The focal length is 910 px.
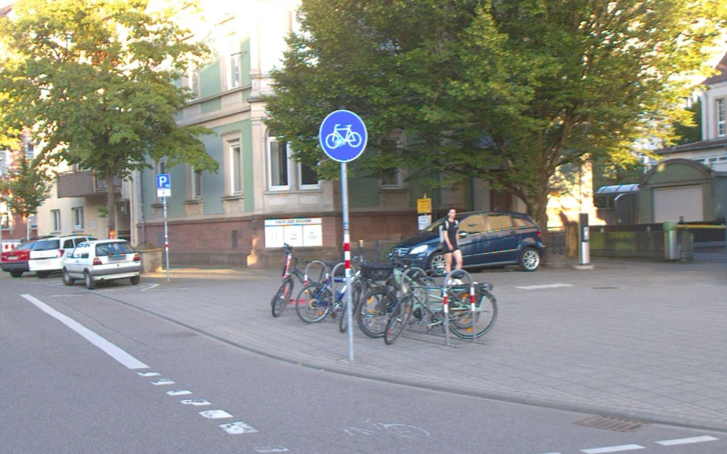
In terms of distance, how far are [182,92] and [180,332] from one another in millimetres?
22578

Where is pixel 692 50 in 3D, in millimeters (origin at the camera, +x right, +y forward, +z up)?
(8681, 24789, 4440)

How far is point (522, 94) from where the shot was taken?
22.9 metres

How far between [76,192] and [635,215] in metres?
27.0

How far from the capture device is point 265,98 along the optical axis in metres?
32.0

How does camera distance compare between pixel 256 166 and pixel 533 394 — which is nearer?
pixel 533 394

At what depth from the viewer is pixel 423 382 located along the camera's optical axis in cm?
965

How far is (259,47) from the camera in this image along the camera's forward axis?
3211 centimetres

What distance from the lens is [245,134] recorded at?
3444 centimetres

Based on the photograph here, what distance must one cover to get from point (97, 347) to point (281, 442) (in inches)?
281

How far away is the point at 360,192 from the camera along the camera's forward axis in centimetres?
3364

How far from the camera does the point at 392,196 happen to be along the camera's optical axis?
113 feet

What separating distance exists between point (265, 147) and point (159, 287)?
7059 mm

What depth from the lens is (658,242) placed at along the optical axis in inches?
1173

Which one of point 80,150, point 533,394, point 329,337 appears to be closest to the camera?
point 533,394

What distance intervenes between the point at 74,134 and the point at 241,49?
294 inches

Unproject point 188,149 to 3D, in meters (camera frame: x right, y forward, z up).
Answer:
(-6.46, 33.49, 2.72)

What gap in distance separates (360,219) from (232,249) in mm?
5425

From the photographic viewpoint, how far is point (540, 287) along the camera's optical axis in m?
19.9

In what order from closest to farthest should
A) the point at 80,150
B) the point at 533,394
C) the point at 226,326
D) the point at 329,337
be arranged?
1. the point at 533,394
2. the point at 329,337
3. the point at 226,326
4. the point at 80,150

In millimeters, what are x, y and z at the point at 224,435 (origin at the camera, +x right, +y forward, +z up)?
(-1127, 7343, -1618)

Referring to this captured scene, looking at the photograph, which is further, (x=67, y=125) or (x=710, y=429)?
(x=67, y=125)

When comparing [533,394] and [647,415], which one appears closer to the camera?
[647,415]
